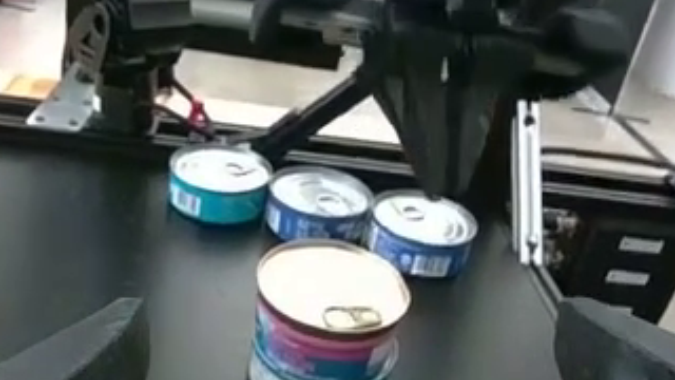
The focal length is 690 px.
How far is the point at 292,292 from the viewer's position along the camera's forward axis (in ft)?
1.207

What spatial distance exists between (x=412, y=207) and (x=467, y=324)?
0.376ft

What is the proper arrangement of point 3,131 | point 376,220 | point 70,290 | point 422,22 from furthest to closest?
point 3,131
point 376,220
point 70,290
point 422,22

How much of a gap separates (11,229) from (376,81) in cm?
30.9

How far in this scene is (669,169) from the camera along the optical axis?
2.610ft

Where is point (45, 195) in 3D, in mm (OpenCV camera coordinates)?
(-238, 4, 540)

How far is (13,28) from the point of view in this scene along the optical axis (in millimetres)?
3296

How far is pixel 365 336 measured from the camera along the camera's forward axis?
352 millimetres

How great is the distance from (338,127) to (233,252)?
27.6 cm

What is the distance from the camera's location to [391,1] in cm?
32.3

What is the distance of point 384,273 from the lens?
0.395 meters

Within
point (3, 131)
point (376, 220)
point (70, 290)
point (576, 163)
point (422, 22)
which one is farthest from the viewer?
point (576, 163)

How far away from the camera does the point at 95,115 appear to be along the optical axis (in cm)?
64.1

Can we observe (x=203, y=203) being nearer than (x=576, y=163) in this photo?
Yes

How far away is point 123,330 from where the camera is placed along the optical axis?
90 mm

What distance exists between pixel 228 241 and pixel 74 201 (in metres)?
0.132

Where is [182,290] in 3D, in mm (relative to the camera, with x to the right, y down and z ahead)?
(-108, 70, 468)

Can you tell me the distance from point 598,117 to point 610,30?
11.200 ft

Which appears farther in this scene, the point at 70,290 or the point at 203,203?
the point at 203,203

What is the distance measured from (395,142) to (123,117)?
0.950 feet

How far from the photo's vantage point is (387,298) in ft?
1.232

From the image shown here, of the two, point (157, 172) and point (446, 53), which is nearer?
point (446, 53)

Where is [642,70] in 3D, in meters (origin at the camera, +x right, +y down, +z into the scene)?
(1.779, -0.697, 4.129)
